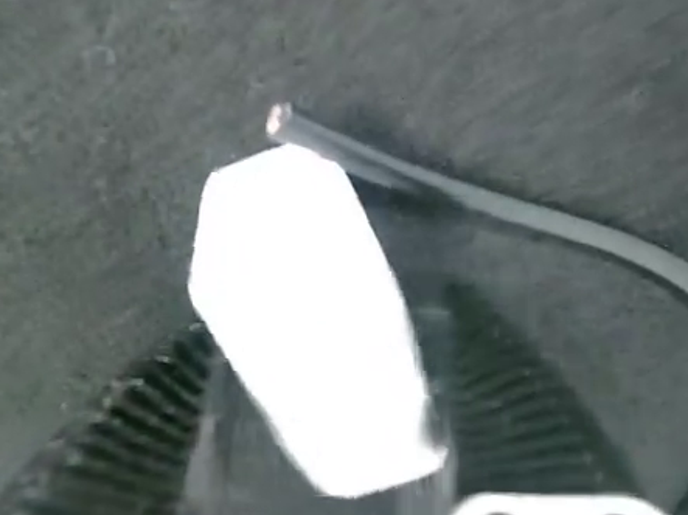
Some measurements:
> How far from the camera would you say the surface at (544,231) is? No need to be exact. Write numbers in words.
one hundred twenty millimetres
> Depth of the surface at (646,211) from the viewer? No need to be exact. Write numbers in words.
one hundred twenty millimetres
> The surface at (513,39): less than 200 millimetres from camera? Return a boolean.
true
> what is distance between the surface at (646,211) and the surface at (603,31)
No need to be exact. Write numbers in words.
thirty-three millimetres
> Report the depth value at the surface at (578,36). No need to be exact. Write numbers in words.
one hundred five millimetres
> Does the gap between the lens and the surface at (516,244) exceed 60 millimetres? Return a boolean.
true
